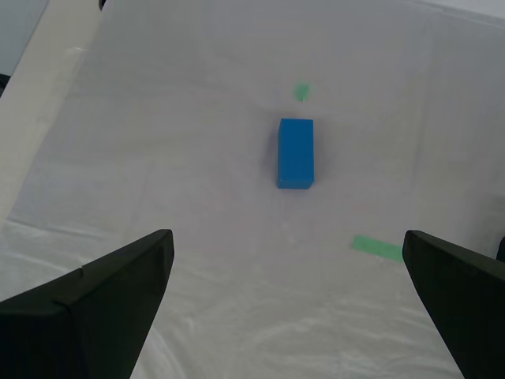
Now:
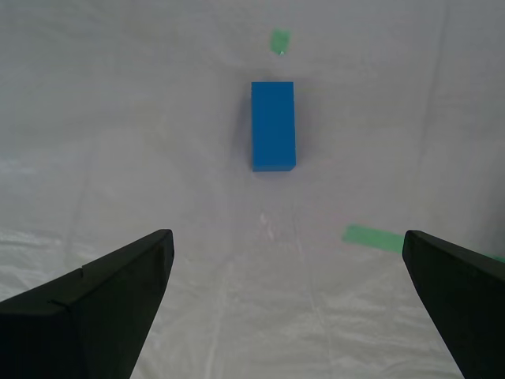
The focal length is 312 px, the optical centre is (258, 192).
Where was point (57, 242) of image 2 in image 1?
[116, 235]
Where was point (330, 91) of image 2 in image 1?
[341, 130]
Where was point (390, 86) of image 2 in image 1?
[388, 128]
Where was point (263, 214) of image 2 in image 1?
[284, 222]
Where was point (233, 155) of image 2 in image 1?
[263, 175]
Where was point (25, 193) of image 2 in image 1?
[95, 195]
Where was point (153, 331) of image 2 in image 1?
[188, 318]
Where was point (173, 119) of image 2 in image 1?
[217, 144]
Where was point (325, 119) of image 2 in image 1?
[337, 150]
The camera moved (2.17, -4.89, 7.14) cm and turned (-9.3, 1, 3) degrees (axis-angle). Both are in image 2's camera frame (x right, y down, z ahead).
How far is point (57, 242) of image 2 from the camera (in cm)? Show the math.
Same point in image 1: (116, 235)
Lens distortion: small
Without the rotation = (116, 235) rotated by (9.3, -1, -3) degrees = (112, 192)
Shift in x = 112 - 57 = 55 px
Pixels from centre = 112 - 258 = -146 px
Depth = (focal length * move right - pixels from centre * move ahead) / shift = (312 * 2.17 - (-146) * 7.14) / 55 = (677.04 - (-1042.44)) / 55 = 1719.48 / 55 = 31.3 cm
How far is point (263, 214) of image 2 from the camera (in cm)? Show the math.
Same point in image 1: (284, 222)
Lens distortion: small
Without the rotation = (284, 222) rotated by (9.3, -1, -3) degrees = (279, 170)
Shift in y = 170 - 214 = -44 px
Pixels from centre = 170 - 192 = -22 px
Depth = (focal length * move down - pixels from centre * move ahead) / shift = (312 * (-4.89) - (-22) * 7.14) / (-44) = (-1525.68 - (-157.08)) / (-44) = -1368.6 / (-44) = 31.1 cm
